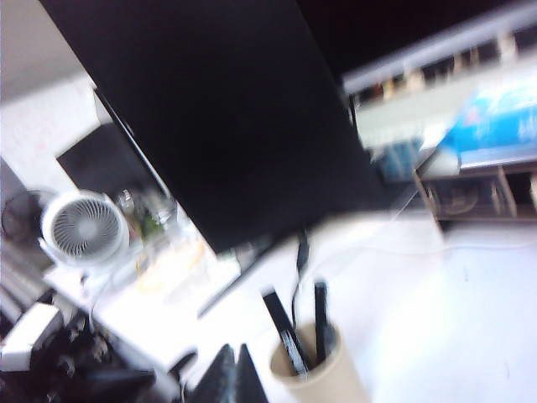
### For the cup, what's the left/right correction for the gripper? [metres] Round it. Leave out the unit. Use signs: + is right.
+0.06

### How much more must the gripper move forward for its fingers to be level with the cup? [metres] Round it. Leave out the unit.
0.14

